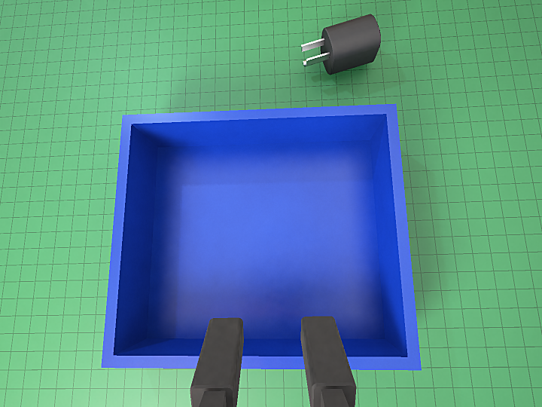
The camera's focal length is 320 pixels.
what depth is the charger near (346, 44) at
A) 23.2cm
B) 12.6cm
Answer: A
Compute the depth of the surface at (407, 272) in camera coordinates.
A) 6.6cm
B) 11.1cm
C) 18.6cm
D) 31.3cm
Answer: C
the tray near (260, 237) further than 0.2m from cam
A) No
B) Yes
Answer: B
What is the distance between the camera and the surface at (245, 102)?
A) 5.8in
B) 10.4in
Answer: B
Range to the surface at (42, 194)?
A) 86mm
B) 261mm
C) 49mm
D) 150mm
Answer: B
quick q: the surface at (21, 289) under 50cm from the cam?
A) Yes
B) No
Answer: A
